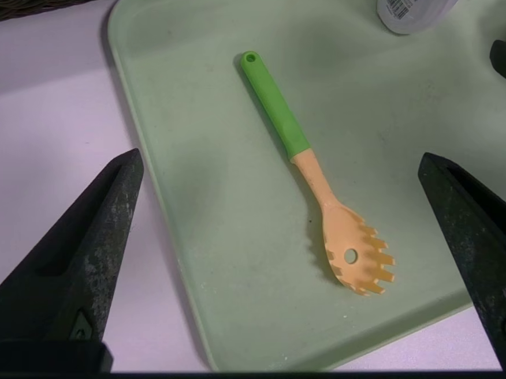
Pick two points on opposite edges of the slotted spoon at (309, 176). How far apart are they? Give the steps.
Physical size ≈ 17.0 cm
Endpoints: (241, 65), (381, 293)
Size in the image = √((381 − 241)² + (293 − 65)²) = 268 px
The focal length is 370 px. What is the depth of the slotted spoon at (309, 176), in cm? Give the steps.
Distance from the camera = focal length × physical size ÷ size in the image = 370 × 17.0 ÷ 268 = 23.5 cm
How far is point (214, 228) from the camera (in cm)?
23.4
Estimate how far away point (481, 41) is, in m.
0.288
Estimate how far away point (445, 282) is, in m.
0.252
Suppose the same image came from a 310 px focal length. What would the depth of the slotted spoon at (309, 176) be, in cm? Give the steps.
Distance from the camera = focal length × physical size ÷ size in the image = 310 × 17.0 ÷ 268 = 19.7 cm
